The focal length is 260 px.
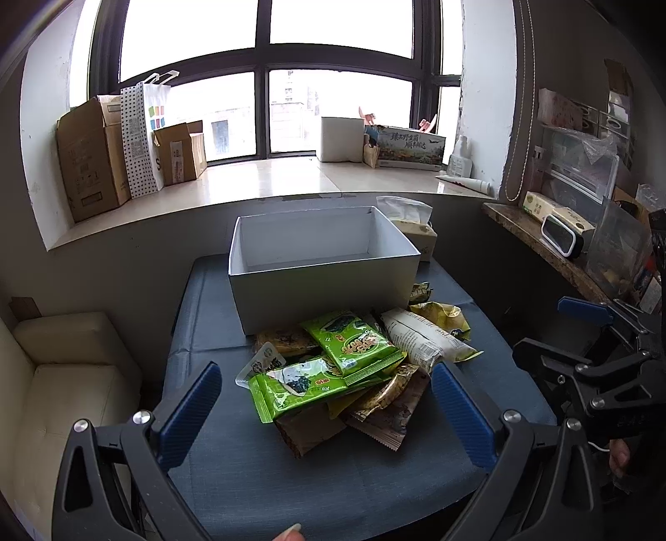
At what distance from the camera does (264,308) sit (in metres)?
0.374

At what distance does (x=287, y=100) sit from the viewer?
2.787 ft

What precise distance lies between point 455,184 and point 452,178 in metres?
0.031

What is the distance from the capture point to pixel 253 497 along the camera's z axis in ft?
0.676

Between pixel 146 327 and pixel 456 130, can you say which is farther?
pixel 456 130

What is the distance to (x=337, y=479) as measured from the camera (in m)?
0.231

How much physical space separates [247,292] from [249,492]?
26.5cm

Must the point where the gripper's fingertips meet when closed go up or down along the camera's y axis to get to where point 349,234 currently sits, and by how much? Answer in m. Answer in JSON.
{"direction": "up", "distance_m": 0.156}

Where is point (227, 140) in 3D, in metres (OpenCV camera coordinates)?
(-0.431, -0.634, 0.899)

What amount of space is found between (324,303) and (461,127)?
2.962 feet

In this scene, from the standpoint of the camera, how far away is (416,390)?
295 millimetres

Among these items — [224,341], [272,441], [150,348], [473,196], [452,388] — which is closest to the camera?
[452,388]

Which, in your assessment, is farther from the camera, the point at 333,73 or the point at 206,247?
the point at 333,73

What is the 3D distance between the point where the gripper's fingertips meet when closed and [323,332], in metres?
0.211

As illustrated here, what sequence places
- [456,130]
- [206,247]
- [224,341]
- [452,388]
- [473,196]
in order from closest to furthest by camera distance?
[452,388] < [224,341] < [206,247] < [473,196] < [456,130]

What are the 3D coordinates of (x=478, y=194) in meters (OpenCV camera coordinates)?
(0.494, -0.310, 0.698)

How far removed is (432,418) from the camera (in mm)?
289

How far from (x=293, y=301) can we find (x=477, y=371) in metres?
0.312

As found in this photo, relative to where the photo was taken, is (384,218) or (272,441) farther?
(384,218)

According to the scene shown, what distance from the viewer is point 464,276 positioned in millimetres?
858

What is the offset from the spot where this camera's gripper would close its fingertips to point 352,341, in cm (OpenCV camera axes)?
(3.0, 3.2, 18.8)

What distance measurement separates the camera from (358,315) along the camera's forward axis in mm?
391

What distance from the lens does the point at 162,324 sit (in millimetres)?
676

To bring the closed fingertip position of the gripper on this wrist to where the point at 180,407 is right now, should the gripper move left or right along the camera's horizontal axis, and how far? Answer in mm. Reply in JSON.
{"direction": "left", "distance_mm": 54}

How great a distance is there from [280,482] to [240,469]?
0.050 metres

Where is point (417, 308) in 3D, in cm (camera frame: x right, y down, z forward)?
(13.0, 2.9, 36.0)

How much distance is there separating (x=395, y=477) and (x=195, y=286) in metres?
0.501
